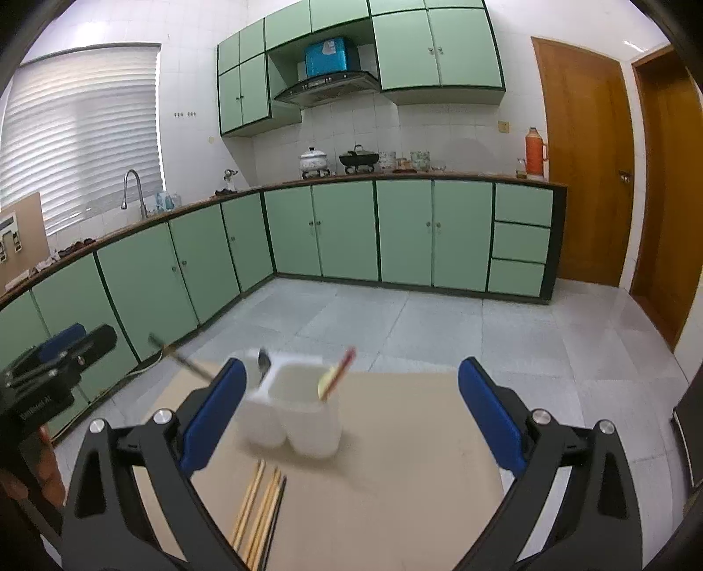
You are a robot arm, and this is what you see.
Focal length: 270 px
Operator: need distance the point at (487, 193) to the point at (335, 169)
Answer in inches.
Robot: 53.2 inches
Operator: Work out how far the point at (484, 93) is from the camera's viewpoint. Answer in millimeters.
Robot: 1213 millimeters
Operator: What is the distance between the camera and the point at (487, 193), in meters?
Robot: 1.335 meters
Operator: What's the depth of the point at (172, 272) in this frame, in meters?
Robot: 1.307 meters
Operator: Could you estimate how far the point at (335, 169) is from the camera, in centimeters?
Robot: 219.4 centimeters
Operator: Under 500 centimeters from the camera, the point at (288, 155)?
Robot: yes
